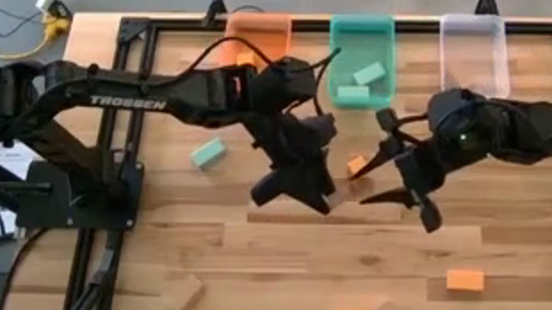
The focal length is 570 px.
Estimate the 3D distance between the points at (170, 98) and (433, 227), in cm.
38.6
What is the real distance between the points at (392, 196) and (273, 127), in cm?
19.5
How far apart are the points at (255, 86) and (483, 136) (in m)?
0.310
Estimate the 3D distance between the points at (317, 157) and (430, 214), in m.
0.192
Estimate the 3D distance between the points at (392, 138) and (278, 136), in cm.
16.3
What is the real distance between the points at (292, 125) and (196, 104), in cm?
14.6
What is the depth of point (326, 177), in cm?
85.5
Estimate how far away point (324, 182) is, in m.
0.859
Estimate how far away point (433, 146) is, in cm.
76.2
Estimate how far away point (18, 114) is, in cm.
67.8
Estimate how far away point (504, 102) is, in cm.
75.1
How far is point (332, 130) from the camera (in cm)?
80.5
